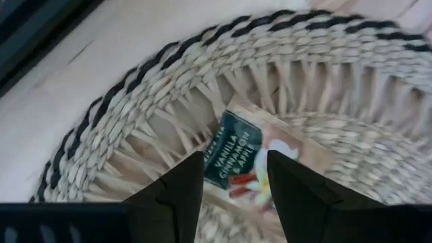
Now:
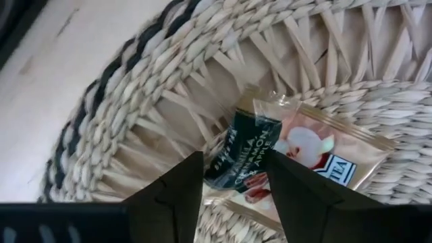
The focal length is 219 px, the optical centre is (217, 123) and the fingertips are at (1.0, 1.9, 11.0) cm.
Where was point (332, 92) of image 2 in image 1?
[283, 118]
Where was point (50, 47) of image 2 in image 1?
[62, 70]
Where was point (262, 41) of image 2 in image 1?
[233, 78]
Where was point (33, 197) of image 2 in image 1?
[26, 196]
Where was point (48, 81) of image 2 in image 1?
[59, 95]
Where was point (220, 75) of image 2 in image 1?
[200, 100]
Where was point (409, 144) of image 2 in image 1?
[337, 159]
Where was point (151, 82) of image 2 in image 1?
[146, 101]
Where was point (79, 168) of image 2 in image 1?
[75, 170]
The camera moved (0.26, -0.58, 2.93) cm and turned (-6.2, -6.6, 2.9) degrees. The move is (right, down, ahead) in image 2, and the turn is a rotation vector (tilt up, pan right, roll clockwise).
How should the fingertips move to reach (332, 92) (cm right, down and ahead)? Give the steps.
Match in image 1: (283, 118)
Lens distortion: small
With the camera's turn undone = (283, 118) rotated by (6.2, 6.6, -2.9) degrees = (311, 89)
Parallax in x = 311 - 332 = -21 px
Pixels from centre = 311 - 217 = 94 px
Depth = (focal length · move right - pixels from centre · move ahead) / parallax = (219 · 0.26 - 94 · 2.93) / (-21) = (56.94 - 275.42) / (-21) = -218.48 / (-21) = 10.4 cm
Right of the camera = (x - centre x) · depth / focal length = (332 - 217) · 10.4 / 219 = 5.5 cm
Down from the camera = (y - centre y) · depth / focal length = (92 - 123) · 10.4 / 219 = -1.5 cm
From the fingertips = (right, down, depth) - fingertips = (5.5, -1.5, 10.4) - (1.0, 1.9, 11.0) = (4.5, -3.4, -0.6) cm
Between the fingers? no
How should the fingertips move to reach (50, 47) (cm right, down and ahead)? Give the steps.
Match in image 1: (62, 70)
Lens distortion: small
With the camera's turn undone = (62, 70) rotated by (6.2, 6.6, -2.9) degrees = (90, 56)
Parallax in x = 90 - 50 = 40 px
Pixels from centre = 90 - 217 = -127 px
Depth = (focal length · move right - pixels from centre · move ahead) / parallax = (219 · 0.26 - (-127) · 2.93) / 40 = (56.94 - (-372.11)) / 40 = 429.05 / 40 = 10.7 cm
Right of the camera ≈ -8.3 cm
Down from the camera ≈ -3.8 cm
From the fingertips = (right, down, depth) - fingertips = (-8.3, -3.8, 10.7) - (1.0, 1.9, 11.0) = (-9.3, -5.7, -0.3) cm
Between the fingers? no
